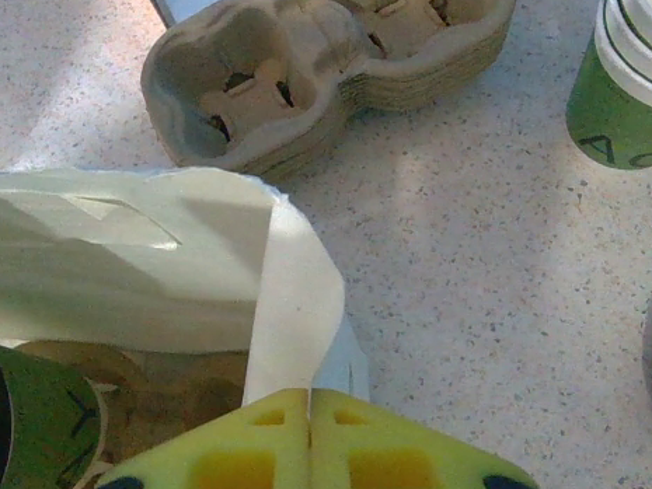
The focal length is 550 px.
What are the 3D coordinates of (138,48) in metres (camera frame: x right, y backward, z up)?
(-0.146, -0.412, 0.153)

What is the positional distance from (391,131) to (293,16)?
0.330ft

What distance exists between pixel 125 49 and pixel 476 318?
0.32m

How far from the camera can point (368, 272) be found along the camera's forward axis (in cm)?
34.3

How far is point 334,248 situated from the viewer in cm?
35.0

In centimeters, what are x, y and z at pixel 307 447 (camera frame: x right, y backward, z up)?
(-0.2, -7.1, -2.6)

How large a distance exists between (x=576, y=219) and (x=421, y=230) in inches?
3.63

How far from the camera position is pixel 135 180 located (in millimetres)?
132

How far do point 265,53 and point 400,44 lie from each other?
0.08 meters

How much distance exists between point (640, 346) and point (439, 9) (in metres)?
0.23

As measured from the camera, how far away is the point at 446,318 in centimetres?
33.0

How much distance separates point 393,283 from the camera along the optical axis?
33.9 cm

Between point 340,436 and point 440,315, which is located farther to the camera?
point 440,315

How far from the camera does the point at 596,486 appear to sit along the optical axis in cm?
29.8

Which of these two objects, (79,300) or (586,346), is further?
(586,346)

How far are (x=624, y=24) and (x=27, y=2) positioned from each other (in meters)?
0.45

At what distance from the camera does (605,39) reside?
0.24 m

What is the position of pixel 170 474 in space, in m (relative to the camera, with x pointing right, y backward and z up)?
(-0.018, -0.065, -0.027)

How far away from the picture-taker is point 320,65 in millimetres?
297

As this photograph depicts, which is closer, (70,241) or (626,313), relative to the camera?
(70,241)

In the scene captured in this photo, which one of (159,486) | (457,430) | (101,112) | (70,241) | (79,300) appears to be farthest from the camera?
(101,112)

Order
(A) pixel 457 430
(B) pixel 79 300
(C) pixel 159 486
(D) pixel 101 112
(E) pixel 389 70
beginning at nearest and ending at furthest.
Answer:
(C) pixel 159 486 → (B) pixel 79 300 → (E) pixel 389 70 → (A) pixel 457 430 → (D) pixel 101 112

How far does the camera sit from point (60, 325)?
10.27 inches
